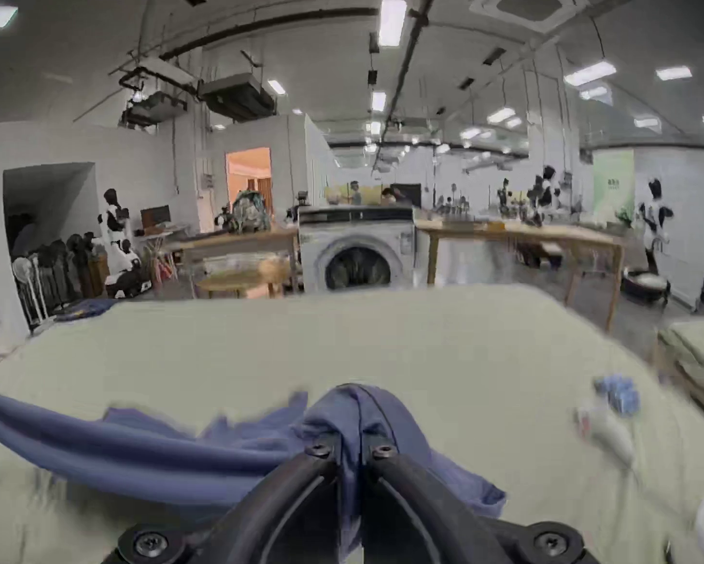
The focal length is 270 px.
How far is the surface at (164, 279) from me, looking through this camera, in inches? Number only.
147.8

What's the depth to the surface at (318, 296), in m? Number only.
0.913

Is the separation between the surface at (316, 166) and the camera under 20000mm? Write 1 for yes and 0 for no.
1

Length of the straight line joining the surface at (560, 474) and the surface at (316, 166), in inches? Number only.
292.3

